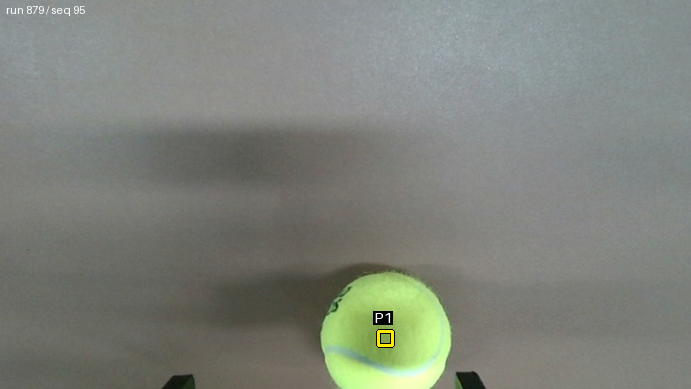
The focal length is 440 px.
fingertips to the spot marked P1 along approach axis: 0.044 m.
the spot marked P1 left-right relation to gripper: Right.
